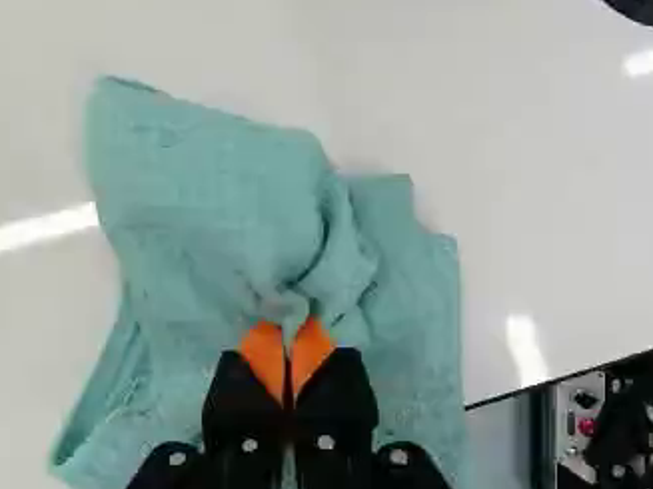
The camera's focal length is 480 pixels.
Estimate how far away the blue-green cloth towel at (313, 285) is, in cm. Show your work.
Real size ≈ 14.7 cm
Opposite edges: (123, 289), (459, 283)
Apparent size = sqrt((459 - 123)^2 + (289 - 283)^2) = 336 px
Depth = focal length * real size / apparent size = 480 * 14.7 / 336 = 21.0 cm
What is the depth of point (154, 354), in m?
0.204
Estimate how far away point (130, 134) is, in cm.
22.1
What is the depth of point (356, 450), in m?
0.131
